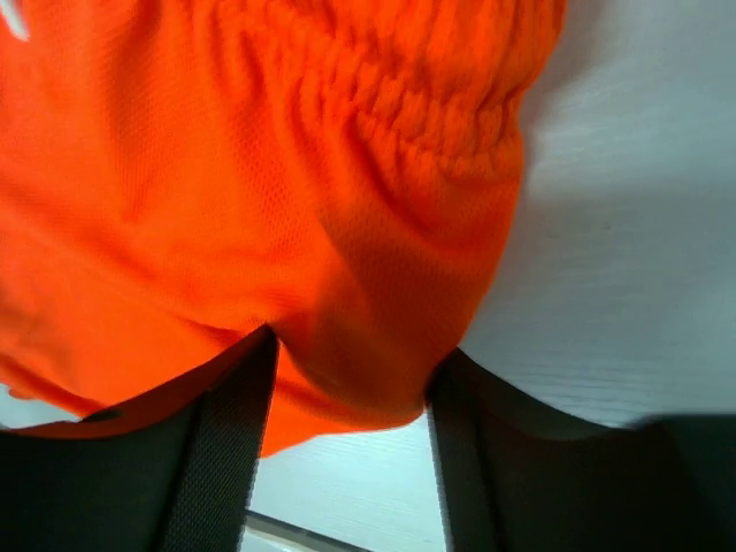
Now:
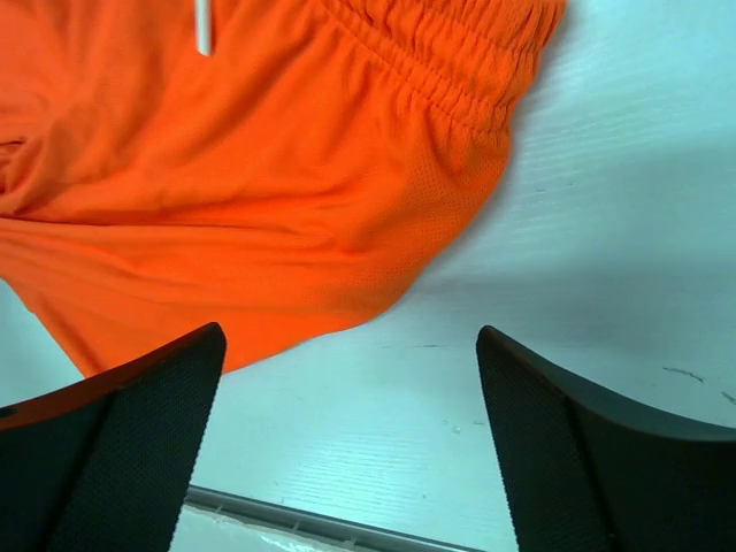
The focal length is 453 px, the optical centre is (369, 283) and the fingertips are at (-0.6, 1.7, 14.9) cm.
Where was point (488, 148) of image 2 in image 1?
[476, 180]
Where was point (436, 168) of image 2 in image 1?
[393, 219]
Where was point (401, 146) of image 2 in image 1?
[324, 184]
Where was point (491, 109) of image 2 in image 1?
[471, 118]
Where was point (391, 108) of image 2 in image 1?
[294, 117]
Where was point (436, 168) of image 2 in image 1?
[393, 219]
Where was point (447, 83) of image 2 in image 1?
[376, 71]
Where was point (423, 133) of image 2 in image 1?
[356, 163]
